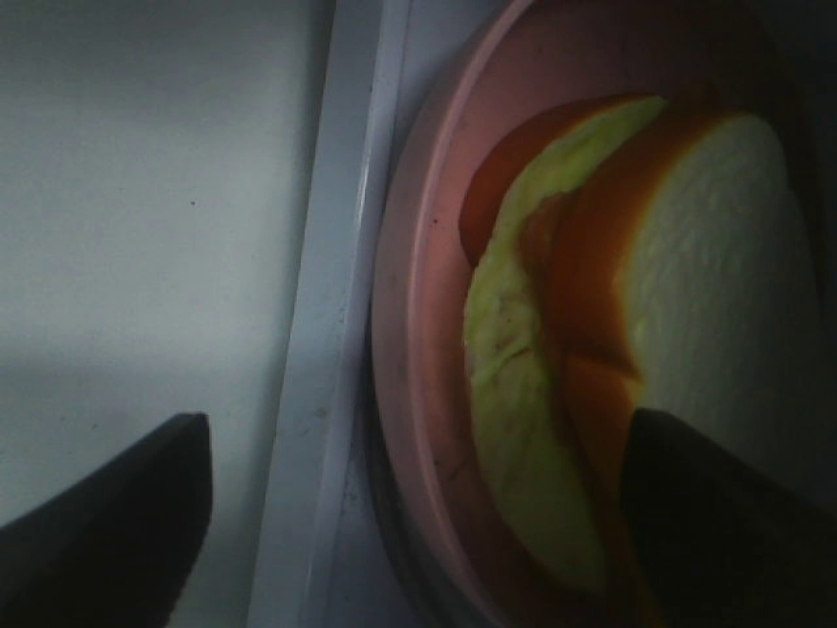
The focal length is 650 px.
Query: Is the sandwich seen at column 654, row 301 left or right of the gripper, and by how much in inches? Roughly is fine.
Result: Right: 2in
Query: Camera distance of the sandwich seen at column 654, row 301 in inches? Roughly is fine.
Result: 6in
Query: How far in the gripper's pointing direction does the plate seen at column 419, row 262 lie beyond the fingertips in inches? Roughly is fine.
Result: 1in
